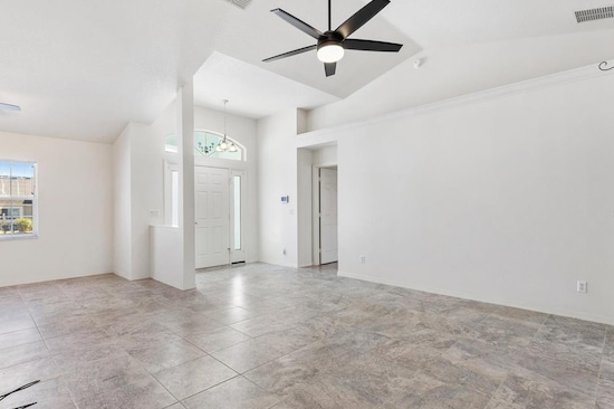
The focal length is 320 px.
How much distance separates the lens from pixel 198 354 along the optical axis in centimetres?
282

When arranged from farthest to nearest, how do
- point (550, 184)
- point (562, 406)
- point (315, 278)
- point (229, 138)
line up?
1. point (229, 138)
2. point (315, 278)
3. point (550, 184)
4. point (562, 406)

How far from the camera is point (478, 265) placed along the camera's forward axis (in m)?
4.54

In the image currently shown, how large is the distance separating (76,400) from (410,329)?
303 centimetres

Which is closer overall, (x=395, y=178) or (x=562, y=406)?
(x=562, y=406)

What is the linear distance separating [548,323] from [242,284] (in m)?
4.24

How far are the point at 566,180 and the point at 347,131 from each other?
3.37m

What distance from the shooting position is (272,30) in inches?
168

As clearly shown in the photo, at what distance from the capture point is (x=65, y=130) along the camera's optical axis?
218 inches

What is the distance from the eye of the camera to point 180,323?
11.8 feet

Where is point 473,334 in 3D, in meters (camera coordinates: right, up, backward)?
(1.72, -1.34, -3.33)

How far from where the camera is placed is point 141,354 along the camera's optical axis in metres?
2.81

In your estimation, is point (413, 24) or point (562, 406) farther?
point (413, 24)

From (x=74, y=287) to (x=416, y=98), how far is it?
6.57m

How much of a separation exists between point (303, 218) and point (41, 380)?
523 centimetres

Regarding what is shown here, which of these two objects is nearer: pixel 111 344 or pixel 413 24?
pixel 111 344

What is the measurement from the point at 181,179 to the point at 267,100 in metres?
2.65

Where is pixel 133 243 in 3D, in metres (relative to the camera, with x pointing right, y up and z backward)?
(-3.19, -0.71, -5.75)

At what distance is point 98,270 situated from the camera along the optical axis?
20.4 feet

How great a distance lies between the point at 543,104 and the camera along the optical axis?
407 cm

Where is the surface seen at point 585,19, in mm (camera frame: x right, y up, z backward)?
(3138, 2082, -3790)

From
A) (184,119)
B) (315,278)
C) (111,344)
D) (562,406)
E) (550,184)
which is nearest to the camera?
(562,406)

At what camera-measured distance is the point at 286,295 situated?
15.7ft
